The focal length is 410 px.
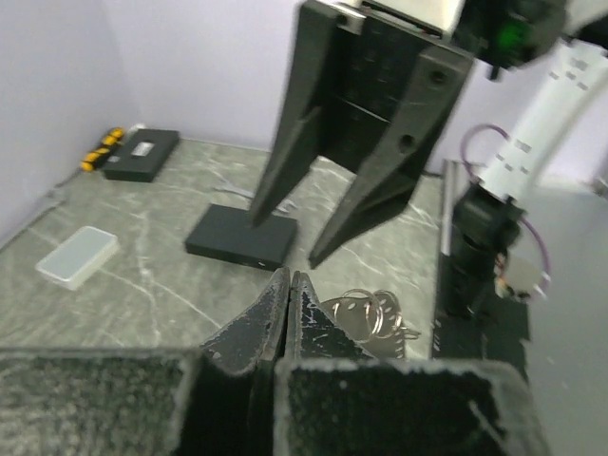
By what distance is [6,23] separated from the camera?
64.4 cm

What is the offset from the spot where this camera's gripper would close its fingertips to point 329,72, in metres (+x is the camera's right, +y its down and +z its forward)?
(0.017, -0.101, 0.068)

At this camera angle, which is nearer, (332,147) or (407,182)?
(407,182)

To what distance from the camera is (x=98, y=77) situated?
842 millimetres

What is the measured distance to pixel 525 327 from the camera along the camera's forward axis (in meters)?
0.548

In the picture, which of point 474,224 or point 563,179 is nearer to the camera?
point 474,224

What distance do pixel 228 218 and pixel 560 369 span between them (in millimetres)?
520

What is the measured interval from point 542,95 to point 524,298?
282 millimetres

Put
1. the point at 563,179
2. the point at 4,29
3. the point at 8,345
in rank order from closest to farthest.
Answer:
the point at 8,345
the point at 4,29
the point at 563,179

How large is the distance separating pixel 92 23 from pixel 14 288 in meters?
0.523

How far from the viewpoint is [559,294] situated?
1.931ft

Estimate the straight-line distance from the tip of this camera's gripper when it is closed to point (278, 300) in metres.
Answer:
0.038

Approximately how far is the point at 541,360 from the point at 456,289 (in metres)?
0.136

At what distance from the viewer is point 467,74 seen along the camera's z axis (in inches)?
7.17

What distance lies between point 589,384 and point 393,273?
280 millimetres

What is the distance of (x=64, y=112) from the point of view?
779mm

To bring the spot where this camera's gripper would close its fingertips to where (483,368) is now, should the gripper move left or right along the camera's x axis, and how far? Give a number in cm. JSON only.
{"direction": "right", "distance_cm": 1.8}

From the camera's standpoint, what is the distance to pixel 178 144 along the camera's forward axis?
896 mm

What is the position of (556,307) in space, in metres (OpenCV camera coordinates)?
(0.359, 0.113, 0.572)

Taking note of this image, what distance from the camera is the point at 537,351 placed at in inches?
20.58

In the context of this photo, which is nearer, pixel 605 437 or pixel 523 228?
pixel 605 437

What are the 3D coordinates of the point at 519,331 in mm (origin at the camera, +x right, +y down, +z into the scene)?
(290, 139, 543)

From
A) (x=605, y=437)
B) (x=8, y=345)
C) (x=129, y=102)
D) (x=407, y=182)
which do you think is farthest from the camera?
(x=129, y=102)

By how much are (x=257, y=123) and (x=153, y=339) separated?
53.1 cm

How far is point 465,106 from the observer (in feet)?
2.495

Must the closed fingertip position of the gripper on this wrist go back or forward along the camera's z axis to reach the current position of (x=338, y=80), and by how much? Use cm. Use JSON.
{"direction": "forward", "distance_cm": 7.9}

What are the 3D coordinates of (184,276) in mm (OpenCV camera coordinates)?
(-181, 75, 627)
